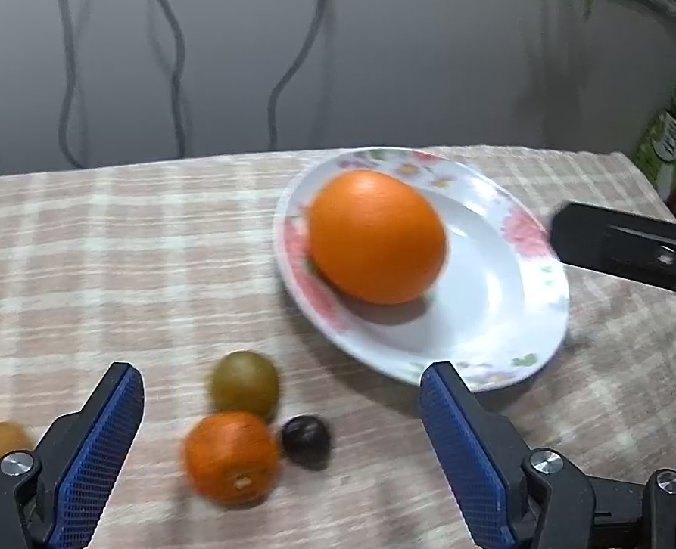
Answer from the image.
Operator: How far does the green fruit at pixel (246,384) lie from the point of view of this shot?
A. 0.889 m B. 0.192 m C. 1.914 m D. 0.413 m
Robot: B. 0.192 m
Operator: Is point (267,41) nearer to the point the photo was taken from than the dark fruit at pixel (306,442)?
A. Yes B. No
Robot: B. No
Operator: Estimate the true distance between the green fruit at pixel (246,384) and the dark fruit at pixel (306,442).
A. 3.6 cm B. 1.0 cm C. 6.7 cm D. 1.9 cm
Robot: A. 3.6 cm
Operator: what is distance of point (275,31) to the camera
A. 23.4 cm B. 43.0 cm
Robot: B. 43.0 cm
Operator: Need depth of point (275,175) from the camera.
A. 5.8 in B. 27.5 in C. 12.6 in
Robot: C. 12.6 in
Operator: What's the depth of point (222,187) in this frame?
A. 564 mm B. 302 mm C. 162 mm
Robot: B. 302 mm
